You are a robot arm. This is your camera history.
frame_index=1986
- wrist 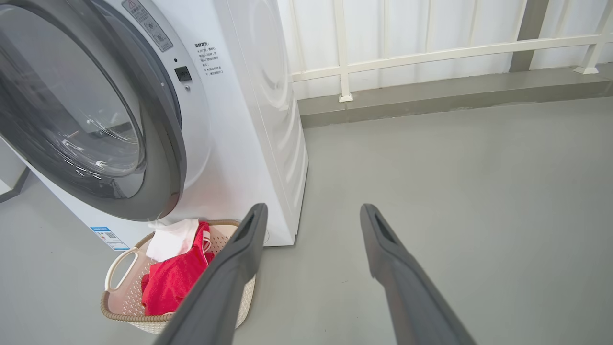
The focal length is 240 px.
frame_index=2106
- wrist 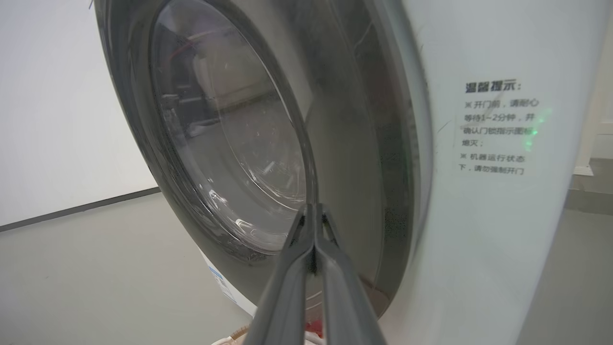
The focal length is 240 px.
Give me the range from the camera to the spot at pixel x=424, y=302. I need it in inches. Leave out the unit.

7.5

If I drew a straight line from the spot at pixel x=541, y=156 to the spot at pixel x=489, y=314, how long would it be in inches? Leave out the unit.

4.5

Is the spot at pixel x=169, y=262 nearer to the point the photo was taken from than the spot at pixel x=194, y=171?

No

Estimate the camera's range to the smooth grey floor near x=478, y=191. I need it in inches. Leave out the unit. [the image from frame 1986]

26.5

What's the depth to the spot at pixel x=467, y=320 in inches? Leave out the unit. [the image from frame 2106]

6.5

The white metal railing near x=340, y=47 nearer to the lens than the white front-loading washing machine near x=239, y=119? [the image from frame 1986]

No

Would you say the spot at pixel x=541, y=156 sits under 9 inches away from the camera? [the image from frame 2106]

Yes

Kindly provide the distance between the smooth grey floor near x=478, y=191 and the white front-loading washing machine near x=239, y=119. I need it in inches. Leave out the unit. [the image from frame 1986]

27.0

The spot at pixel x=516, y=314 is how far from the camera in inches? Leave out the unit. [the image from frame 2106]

5.4

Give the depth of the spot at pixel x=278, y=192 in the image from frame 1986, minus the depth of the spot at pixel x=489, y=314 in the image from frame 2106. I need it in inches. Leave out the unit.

15.4

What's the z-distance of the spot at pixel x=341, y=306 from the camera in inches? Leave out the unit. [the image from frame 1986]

19.4

